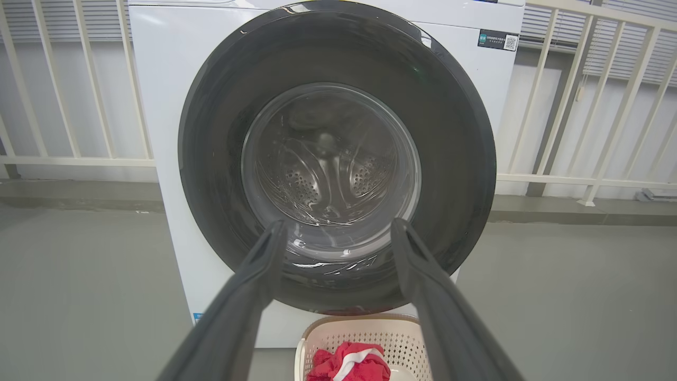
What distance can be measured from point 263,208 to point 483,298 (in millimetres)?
813

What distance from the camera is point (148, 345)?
65.2 cm

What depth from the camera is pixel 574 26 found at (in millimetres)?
1191

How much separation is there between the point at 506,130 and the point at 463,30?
135.1cm

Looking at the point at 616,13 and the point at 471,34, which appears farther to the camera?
the point at 616,13

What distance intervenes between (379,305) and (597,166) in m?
1.79

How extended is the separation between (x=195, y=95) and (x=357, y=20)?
256mm

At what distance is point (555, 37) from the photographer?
121.8 centimetres

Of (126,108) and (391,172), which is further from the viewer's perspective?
(126,108)

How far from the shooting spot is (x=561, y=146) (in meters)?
1.47

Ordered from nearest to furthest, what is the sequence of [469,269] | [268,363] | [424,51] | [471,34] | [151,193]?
[424,51]
[471,34]
[268,363]
[469,269]
[151,193]

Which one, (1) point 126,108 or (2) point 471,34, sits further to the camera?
(1) point 126,108

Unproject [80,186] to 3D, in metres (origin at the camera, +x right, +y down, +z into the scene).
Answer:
(-1.502, -0.113, 1.405)

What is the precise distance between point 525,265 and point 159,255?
1.51m

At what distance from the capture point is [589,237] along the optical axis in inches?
51.23

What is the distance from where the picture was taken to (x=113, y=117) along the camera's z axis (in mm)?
1270

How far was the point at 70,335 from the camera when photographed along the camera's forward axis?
658 millimetres

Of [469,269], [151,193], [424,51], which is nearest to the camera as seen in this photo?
[424,51]

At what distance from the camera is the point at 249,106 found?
401 millimetres

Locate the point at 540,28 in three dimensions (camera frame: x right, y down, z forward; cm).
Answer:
(98.3, -87.6, 120.6)

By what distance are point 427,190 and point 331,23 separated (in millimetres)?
278

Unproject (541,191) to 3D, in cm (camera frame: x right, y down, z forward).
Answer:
(131.5, -8.9, 165.5)

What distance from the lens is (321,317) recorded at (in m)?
0.60
